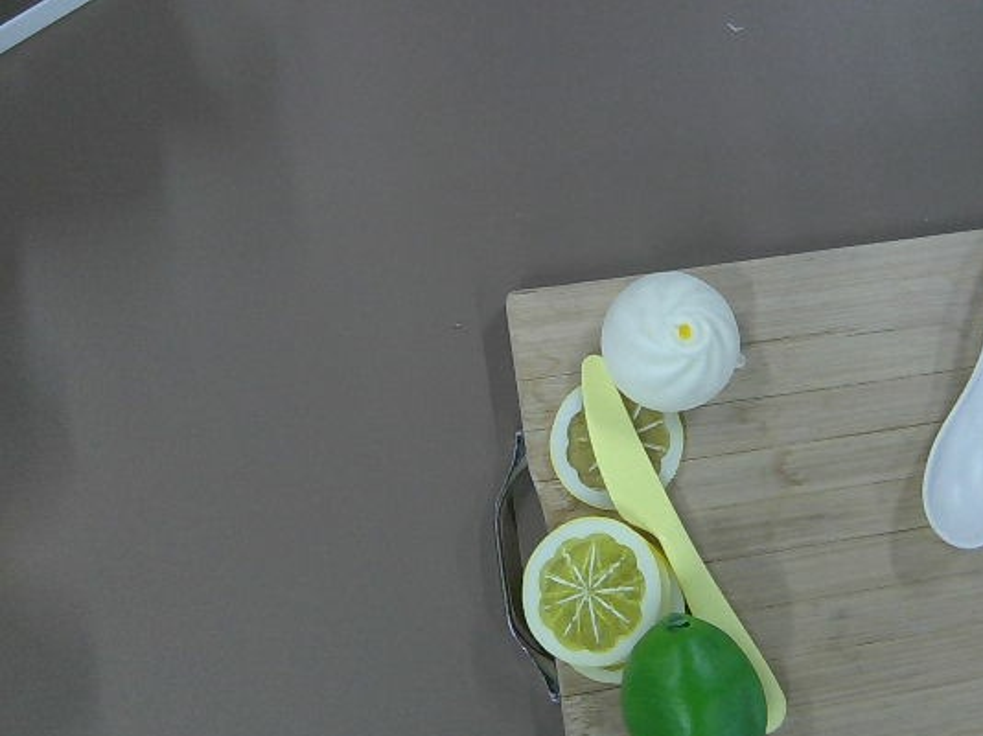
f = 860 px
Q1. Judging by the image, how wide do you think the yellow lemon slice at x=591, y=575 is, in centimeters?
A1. ~5.6 cm

